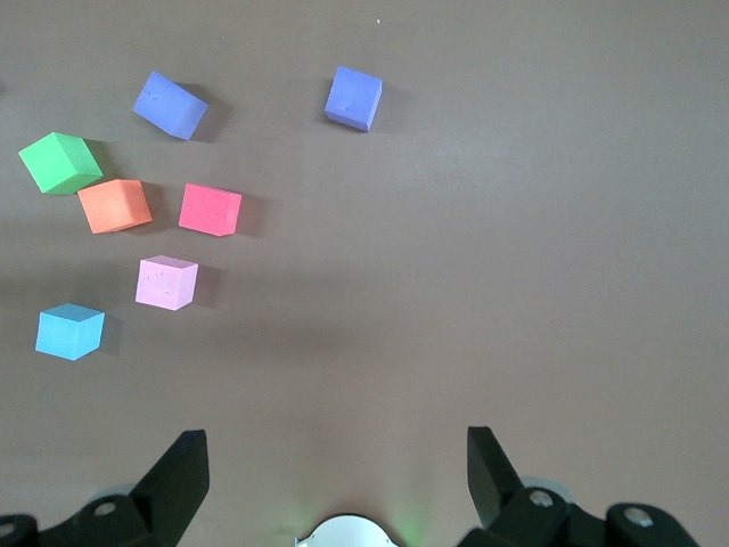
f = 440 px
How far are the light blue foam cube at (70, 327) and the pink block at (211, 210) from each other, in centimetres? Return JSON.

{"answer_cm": 27.4}

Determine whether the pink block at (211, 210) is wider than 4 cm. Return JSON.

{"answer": true}

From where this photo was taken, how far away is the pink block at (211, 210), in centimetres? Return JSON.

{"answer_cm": 60.2}

